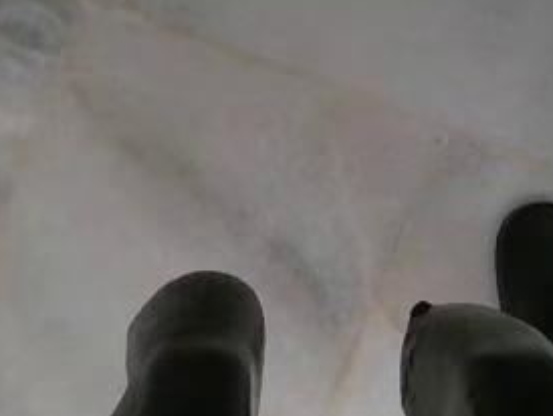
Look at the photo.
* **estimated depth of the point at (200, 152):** 66.0 cm
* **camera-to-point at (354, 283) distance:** 65.1 cm
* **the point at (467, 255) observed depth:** 63.9 cm
